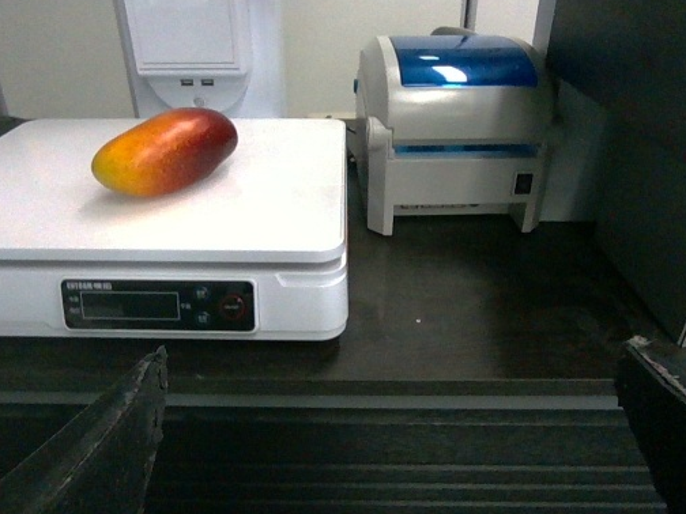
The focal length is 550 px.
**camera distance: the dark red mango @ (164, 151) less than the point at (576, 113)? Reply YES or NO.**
YES

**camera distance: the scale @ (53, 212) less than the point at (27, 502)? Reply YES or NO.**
NO

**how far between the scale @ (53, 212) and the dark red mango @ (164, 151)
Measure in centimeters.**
The Euclidean distance from the scale @ (53, 212) to the dark red mango @ (164, 151) measures 9.4 cm.

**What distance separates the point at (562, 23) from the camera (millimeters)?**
Relative to the camera, the point at (562, 23) sits at a depth of 470 mm.

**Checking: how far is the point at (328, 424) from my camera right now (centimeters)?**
From where the picture was taken, the point at (328, 424) is about 40.5 cm away.

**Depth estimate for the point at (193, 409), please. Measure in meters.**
Seen from the camera, the point at (193, 409) lies at a depth of 0.395 m.

